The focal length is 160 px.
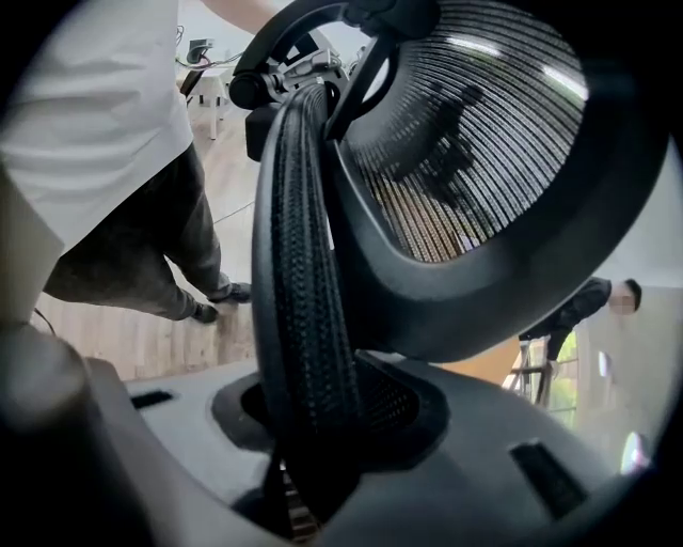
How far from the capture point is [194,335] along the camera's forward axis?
2.390 feet

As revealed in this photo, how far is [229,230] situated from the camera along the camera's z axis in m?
1.027

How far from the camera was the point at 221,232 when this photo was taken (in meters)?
1.000

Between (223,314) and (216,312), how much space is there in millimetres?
47

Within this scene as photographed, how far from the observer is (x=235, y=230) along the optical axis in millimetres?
1042

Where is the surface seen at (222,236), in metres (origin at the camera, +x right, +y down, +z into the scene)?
(-0.789, -0.253, 0.993)

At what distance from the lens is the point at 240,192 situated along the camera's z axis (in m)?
1.151

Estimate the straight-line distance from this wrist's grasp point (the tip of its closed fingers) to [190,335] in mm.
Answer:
1082

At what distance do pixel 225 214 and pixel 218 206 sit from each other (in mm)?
108

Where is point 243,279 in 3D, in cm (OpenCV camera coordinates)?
(-58.4, 4.5, 96.3)

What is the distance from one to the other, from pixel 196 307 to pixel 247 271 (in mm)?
378

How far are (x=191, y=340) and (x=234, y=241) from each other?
2.269ft

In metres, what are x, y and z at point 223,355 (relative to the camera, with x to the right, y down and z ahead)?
(-0.634, 0.475, 0.756)

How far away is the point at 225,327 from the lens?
2.693 feet

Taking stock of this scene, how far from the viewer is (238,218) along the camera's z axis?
1.079 m

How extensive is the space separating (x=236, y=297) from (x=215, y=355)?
36.4cm

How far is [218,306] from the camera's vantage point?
0.851m

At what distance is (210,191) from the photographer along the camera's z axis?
1057 mm

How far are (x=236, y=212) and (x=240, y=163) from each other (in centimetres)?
61.1
